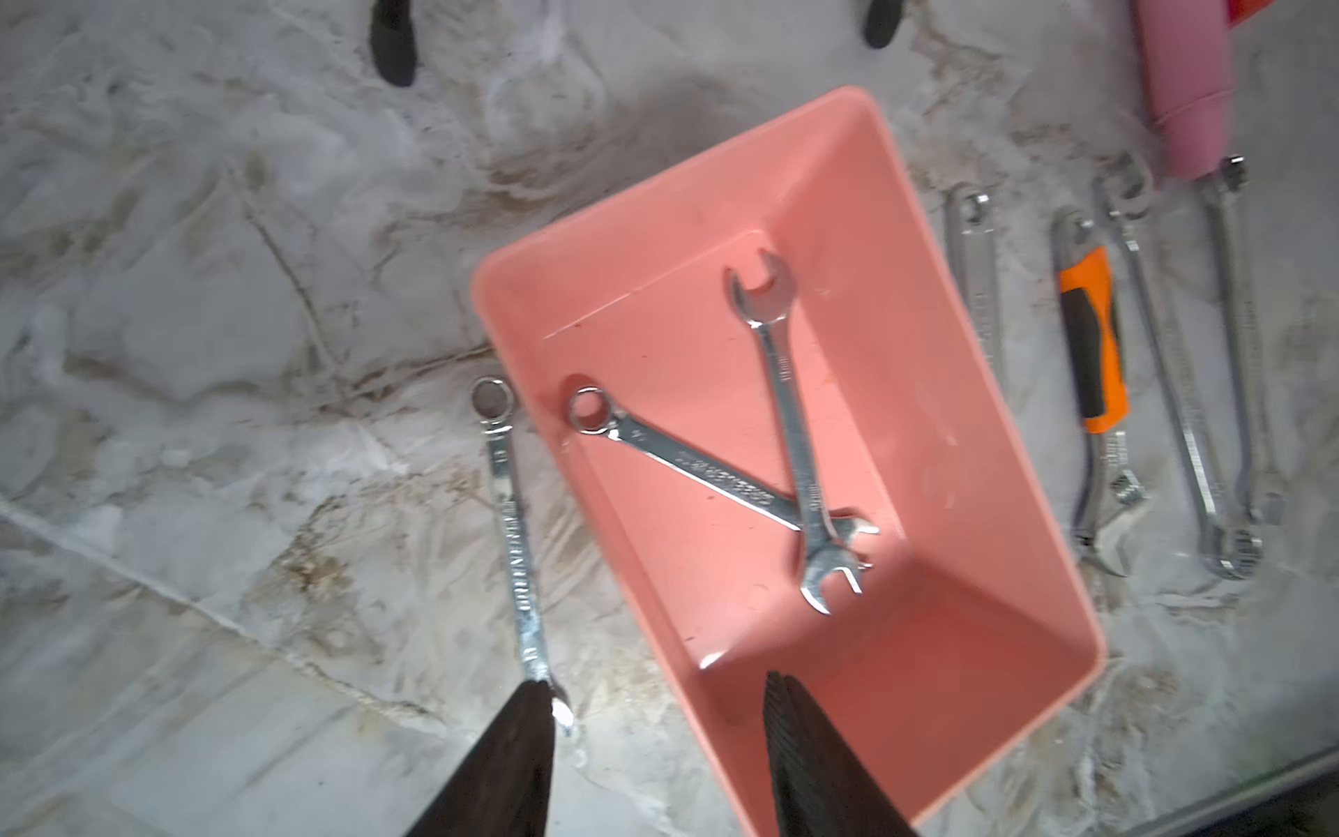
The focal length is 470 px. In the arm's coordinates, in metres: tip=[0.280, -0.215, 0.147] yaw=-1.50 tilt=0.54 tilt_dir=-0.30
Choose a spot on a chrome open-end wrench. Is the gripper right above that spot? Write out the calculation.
Chrome open-end wrench: pixel (490, 396)
Going straight down, the gripper lands at: (603, 555)
Gap right in the image ≈ -0.053 m
Gap up in the image ≈ 0.072 m
Image right, in the arm's axes = (cos(yaw), sin(yaw)) = (cos(-1.50), sin(-1.50)) = (0.071, -0.997)
Image up, in the arm's axes = (-sin(yaw), cos(yaw)) = (0.997, 0.071)
Move = gap right * image right + gap up * image up = -0.053 * (0.071, -0.997) + 0.072 * (0.997, 0.071) = (0.068, 0.058) m
Goal = tip + move = (0.280, -0.215) + (0.068, 0.058) = (0.348, -0.157) m
Length of the move = sqrt(0.068^2 + 0.058^2) = 0.089 m
Lined up (within 0.02 m)? 0.089 >= 0.02, so no
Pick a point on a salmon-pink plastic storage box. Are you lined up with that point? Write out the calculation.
Salmon-pink plastic storage box: pixel (941, 660)
Going straight down, the gripper lands at: (603, 555)
Gap right in the image ≈ 0.156 m
Gap up in the image ≈ -0.046 m
Image right, in the arm's axes = (cos(yaw), sin(yaw)) = (cos(-1.50), sin(-1.50)) = (0.071, -0.997)
Image up, in the arm's axes = (-sin(yaw), cos(yaw)) = (0.997, 0.071)
Move = gap right * image right + gap up * image up = 0.156 * (0.071, -0.997) + (-0.046) * (0.997, 0.071) = (-0.035, -0.159) m
Goal = tip + move = (0.280, -0.215) + (-0.035, -0.159) = (0.245, -0.374) m
Length of the move = sqrt((-0.035)^2 + (-0.159)^2) = 0.163 m
Lined up (within 0.02 m)? 0.163 >= 0.02, so no
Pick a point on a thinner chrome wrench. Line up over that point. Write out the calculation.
Thinner chrome wrench: pixel (1118, 199)
Going straight down, the gripper lands at: (603, 555)
Gap right in the image ≈ 0.314 m
Gap up in the image ≈ 0.192 m
Image right, in the arm's axes = (cos(yaw), sin(yaw)) = (cos(-1.50), sin(-1.50)) = (0.071, -0.997)
Image up, in the arm's axes = (-sin(yaw), cos(yaw)) = (0.997, 0.071)
Move = gap right * image right + gap up * image up = 0.314 * (0.071, -0.997) + 0.192 * (0.997, 0.071) = (0.214, -0.299) m
Goal = tip + move = (0.280, -0.215) + (0.214, -0.299) = (0.494, -0.514) m
Length of the move = sqrt(0.214^2 + (-0.299)^2) = 0.368 m
Lined up to begin with (within 0.02 m)? 0.368 >= 0.02, so no
